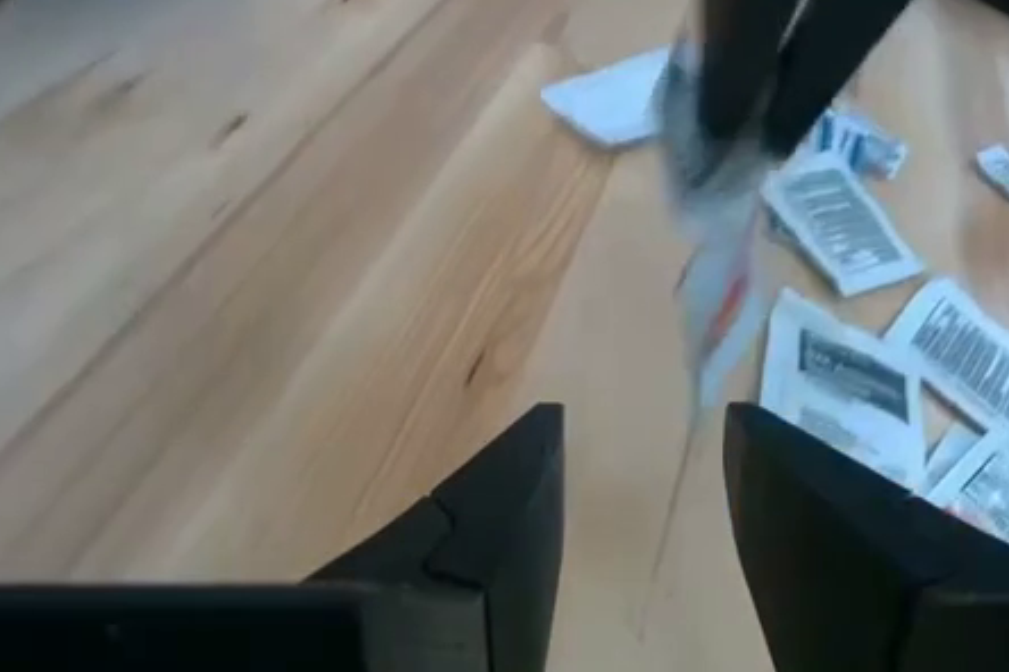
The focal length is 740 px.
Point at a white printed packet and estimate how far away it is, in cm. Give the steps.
Position in the image: (841, 387)
Endpoints: (766, 343), (921, 429)
Size in the image = √((921 − 766)² + (429 − 343)²) = 177 px
Actual size ≈ 5.3 cm
Distance from the camera = focal length × actual size ÷ size in the image = 740 × 5.3 ÷ 177 = 22.2 cm
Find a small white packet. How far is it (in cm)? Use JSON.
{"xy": [1003, 173], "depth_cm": 34.1}
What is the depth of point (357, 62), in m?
0.226
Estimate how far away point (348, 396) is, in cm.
16.0
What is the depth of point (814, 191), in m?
0.271
